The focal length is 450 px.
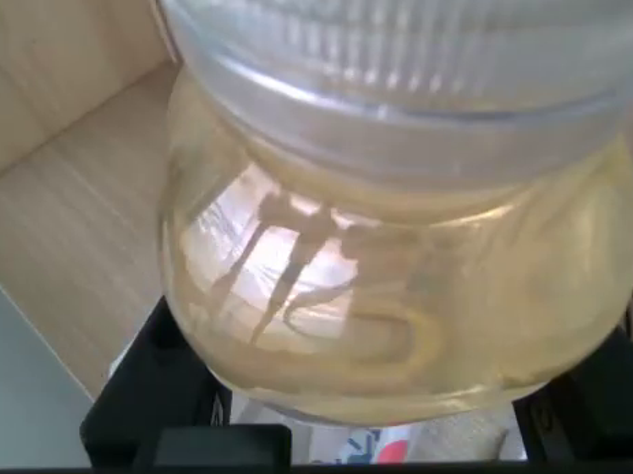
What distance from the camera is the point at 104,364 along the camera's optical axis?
397 millimetres

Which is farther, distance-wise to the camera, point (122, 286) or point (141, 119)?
point (141, 119)

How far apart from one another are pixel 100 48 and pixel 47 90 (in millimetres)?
80

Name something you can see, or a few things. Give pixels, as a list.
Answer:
- bottle (401, 262)

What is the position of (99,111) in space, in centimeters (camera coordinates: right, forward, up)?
(-28.2, 57.8, 16.4)

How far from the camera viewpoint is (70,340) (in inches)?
16.17

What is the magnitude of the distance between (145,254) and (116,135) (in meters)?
0.193

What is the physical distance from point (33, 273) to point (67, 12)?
0.286m

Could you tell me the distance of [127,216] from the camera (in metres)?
0.490

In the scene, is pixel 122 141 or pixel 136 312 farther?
pixel 122 141

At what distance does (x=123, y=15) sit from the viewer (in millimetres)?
533

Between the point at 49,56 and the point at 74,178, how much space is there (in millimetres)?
137

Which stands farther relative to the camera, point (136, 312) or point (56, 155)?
point (56, 155)

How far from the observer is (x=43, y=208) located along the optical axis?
499 millimetres

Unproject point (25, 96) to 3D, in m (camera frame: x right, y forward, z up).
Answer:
(-0.329, 0.502, 0.160)

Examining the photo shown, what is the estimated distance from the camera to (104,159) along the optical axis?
1.772ft

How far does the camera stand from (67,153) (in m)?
0.546

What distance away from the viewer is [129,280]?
0.445 metres
